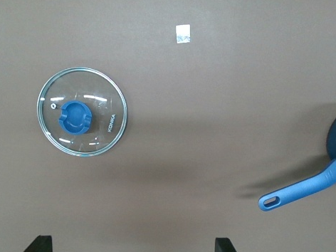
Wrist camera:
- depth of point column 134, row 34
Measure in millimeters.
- 500 mm
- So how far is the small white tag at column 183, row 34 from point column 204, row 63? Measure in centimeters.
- 6.3 cm
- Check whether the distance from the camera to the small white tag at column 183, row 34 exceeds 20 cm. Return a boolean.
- True
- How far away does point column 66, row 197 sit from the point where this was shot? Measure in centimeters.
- 56.1 cm
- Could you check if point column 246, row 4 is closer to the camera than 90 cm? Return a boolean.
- True
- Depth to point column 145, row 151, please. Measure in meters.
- 0.548 m
